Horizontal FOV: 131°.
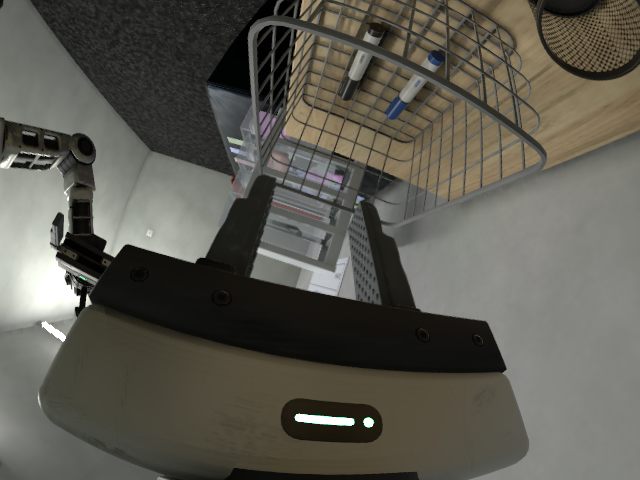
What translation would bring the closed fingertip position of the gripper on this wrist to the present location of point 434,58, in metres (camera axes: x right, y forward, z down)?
(0.122, 0.078, -0.168)

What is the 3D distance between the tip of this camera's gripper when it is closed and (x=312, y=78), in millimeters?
292

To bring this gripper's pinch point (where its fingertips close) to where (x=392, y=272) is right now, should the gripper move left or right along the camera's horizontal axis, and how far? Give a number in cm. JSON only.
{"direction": "right", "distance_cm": 3.1}

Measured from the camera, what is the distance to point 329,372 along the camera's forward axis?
0.167ft

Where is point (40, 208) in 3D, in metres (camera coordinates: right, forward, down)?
(-2.676, 1.702, -0.302)

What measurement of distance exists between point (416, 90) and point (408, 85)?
0.037 feet

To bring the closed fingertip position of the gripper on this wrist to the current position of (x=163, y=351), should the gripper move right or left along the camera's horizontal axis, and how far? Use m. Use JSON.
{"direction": "left", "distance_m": 0.025}

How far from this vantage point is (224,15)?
1.02 metres

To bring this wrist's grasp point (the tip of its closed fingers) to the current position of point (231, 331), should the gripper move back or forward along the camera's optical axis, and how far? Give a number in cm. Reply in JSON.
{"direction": "back", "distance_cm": 9.9}

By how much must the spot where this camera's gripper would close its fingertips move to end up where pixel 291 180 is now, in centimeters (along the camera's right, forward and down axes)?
(-7.5, 60.0, -14.4)

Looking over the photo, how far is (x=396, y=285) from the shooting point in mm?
99

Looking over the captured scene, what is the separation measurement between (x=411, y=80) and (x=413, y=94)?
0.02 meters

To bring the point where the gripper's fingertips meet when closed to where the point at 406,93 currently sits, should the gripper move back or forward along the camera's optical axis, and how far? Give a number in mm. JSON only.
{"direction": "forward", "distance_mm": 148}

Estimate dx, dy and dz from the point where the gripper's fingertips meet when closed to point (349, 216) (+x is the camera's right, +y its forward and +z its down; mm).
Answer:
(84, 604, -44)

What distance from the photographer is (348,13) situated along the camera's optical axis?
0.743 ft

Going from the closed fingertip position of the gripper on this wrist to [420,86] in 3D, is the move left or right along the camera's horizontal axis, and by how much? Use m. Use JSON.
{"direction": "right", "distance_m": 0.121}

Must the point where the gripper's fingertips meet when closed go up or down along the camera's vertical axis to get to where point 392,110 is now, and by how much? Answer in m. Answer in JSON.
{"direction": "up", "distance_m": 0.155}

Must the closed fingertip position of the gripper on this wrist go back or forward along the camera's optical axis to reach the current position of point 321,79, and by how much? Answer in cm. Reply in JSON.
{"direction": "forward", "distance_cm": 19.2}

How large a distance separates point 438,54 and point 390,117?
0.13m

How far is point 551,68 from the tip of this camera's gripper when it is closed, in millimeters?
294
